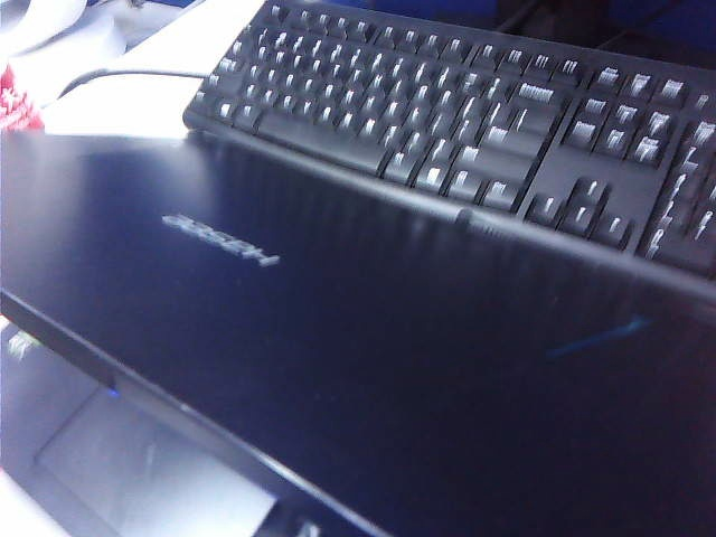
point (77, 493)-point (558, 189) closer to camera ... point (77, 493)
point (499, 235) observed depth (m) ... 0.30
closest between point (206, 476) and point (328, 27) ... point (206, 476)
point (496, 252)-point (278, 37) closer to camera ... point (496, 252)
